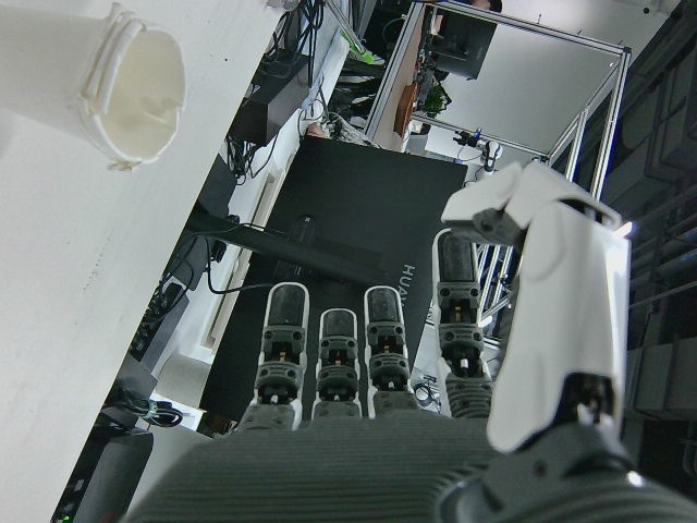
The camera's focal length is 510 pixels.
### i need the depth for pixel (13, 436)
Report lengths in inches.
The camera is 17.3 inches from pixel (13, 436).

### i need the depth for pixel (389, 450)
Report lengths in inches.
The camera is 4.1 inches from pixel (389, 450).

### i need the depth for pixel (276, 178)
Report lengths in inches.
The camera is 44.8 inches from pixel (276, 178).

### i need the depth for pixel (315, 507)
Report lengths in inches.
The camera is 3.8 inches from pixel (315, 507).

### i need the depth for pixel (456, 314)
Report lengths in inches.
The camera is 8.2 inches from pixel (456, 314).

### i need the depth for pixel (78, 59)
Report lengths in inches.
The camera is 9.8 inches from pixel (78, 59).

